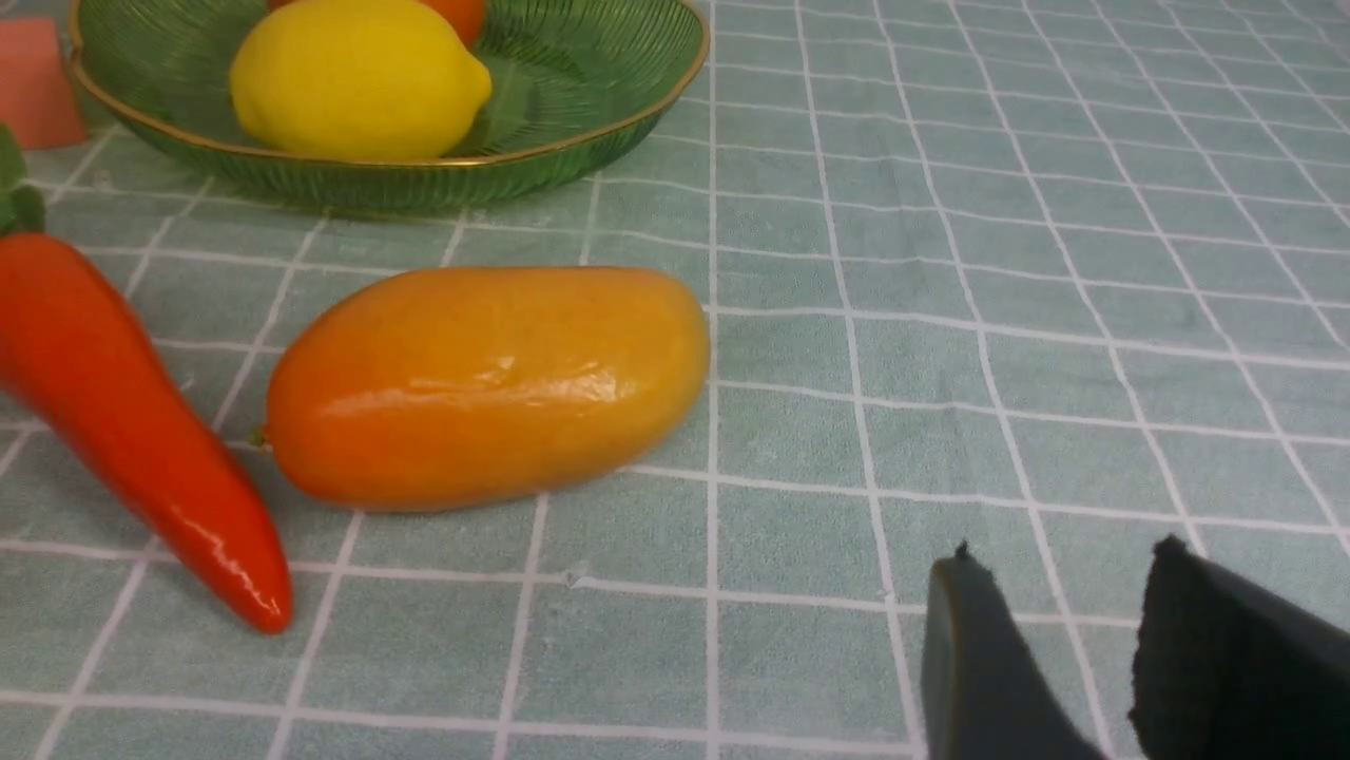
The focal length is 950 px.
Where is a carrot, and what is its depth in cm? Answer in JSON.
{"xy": [81, 367], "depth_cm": 24.5}
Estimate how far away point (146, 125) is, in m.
0.324
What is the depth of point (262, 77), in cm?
33.5
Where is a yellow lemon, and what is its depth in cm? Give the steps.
Pixel: (359, 77)
Endpoints: (230, 80), (490, 80)
Size in pixels = 490 − 230 = 260 px
Physical size ≈ 9.3 cm
Depth = focal length × physical size ÷ size in pixels = 950 × 9.3 ÷ 260 = 34.0 cm
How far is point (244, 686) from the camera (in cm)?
22.1
